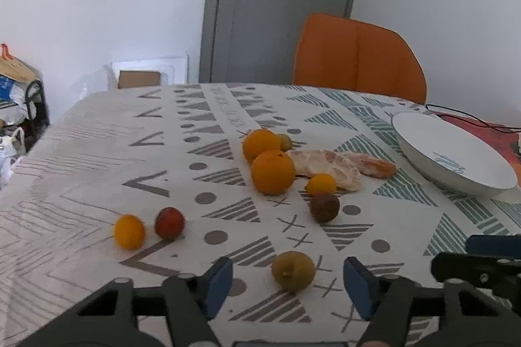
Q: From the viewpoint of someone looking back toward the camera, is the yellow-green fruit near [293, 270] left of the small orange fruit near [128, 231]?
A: yes
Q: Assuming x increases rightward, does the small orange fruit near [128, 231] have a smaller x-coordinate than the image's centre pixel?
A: yes
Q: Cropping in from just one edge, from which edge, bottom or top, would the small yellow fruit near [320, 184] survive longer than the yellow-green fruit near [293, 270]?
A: bottom
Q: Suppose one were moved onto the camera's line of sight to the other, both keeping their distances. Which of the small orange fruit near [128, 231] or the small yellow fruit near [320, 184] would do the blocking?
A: the small orange fruit
